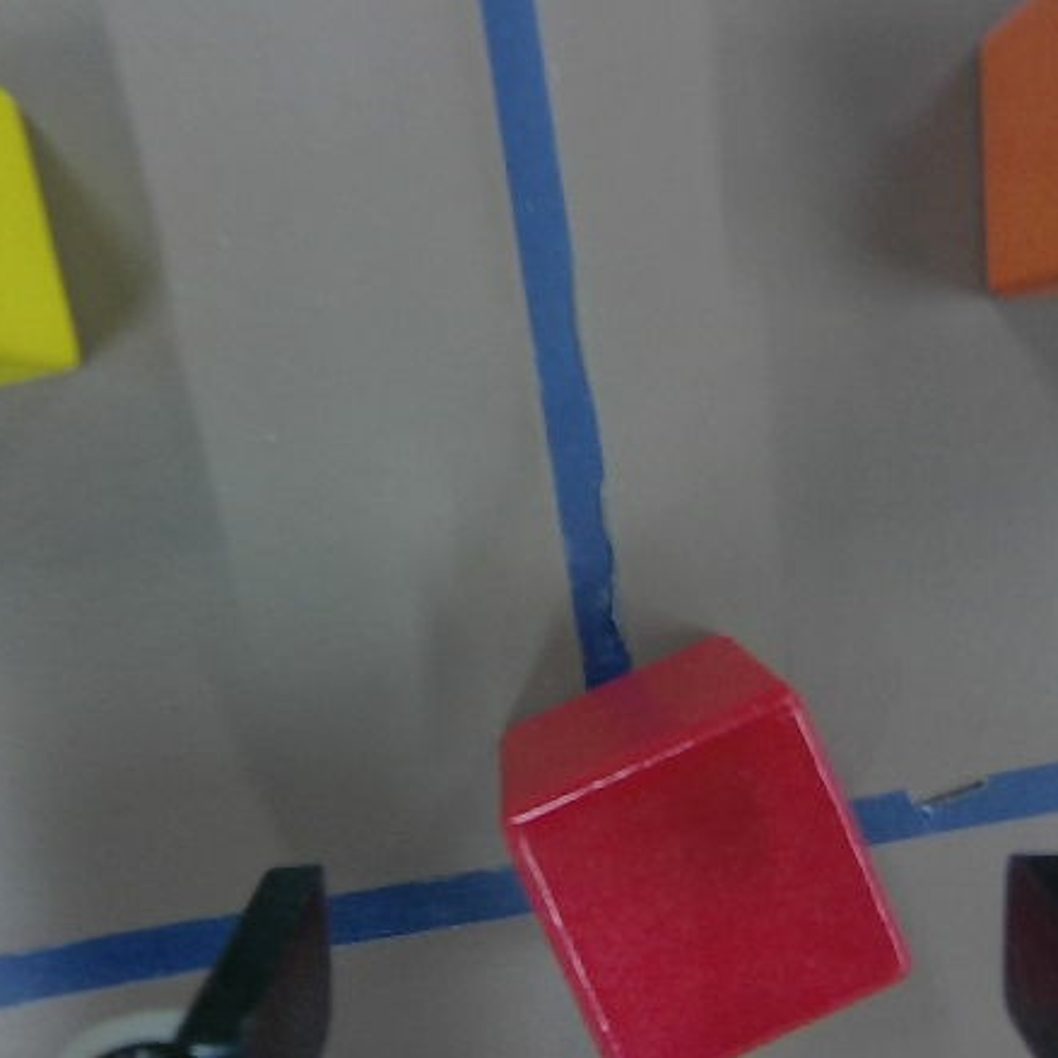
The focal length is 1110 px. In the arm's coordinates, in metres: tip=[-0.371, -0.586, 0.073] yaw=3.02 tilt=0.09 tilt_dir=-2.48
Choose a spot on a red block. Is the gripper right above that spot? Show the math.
Red block: at (690, 854)
Where the gripper would land: (631, 815)
Gap right in the image ≈ 0.010 m
Gap up in the image ≈ -0.008 m
Image right, in the arm's axes = (cos(yaw), sin(yaw)) = (cos(3.02), sin(3.02)) = (-0.993, 0.121)
Image up, in the arm's axes = (-sin(yaw), cos(yaw)) = (-0.121, -0.993)
Move = gap right × image right + gap up × image up = 0.010 × (-0.993, 0.121) + (-0.008) × (-0.121, -0.993) = (-0.009, 0.009) m
Target = tip + move = (-0.371, -0.586) + (-0.009, 0.009) = (-0.380, -0.577) m
Length of the move = √((-0.009)² + 0.009²) = 0.013 m
Lined up (within 0.02 m)? 0.013 < 0.02, so yes
